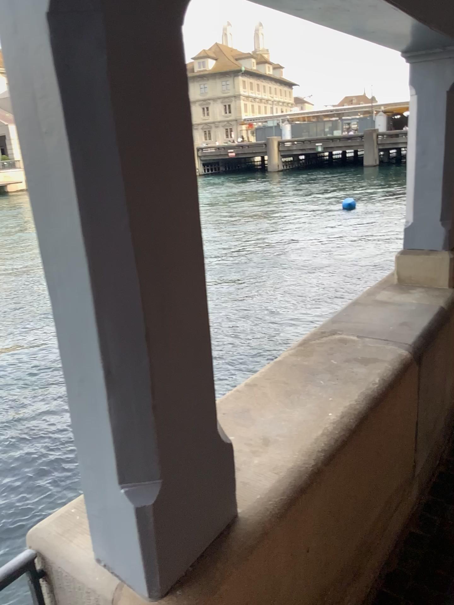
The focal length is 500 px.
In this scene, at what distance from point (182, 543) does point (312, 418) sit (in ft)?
1.98

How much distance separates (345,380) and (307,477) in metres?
0.49

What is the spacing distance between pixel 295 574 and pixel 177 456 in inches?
22.8

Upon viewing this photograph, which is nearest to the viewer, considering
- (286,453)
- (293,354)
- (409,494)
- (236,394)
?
(286,453)

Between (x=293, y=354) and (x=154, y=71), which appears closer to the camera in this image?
(x=154, y=71)

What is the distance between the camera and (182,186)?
81 cm

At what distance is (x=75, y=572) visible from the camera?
40.0 inches

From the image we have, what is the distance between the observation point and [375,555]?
1.76 m

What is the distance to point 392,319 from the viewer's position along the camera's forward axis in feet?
7.04

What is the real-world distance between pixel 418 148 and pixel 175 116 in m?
2.01

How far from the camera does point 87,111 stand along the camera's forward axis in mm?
691

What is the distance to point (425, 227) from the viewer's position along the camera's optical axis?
99.9 inches

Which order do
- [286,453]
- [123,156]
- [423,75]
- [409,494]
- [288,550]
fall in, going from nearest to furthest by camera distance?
[123,156] → [288,550] → [286,453] → [409,494] → [423,75]

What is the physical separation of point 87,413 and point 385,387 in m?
1.10

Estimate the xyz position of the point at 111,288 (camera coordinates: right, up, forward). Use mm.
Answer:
(-174, 11, 762)

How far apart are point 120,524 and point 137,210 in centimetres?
57

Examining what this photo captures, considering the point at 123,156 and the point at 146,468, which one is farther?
the point at 146,468

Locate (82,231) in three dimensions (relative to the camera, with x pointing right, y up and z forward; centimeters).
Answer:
(-21, 9, 74)

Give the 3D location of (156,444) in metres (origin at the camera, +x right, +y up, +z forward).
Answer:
(-0.12, -0.25, 0.85)

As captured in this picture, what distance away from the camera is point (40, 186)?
0.78 m

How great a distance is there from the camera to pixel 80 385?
87cm

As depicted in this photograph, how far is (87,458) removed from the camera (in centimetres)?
93

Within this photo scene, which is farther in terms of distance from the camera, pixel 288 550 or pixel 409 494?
pixel 409 494
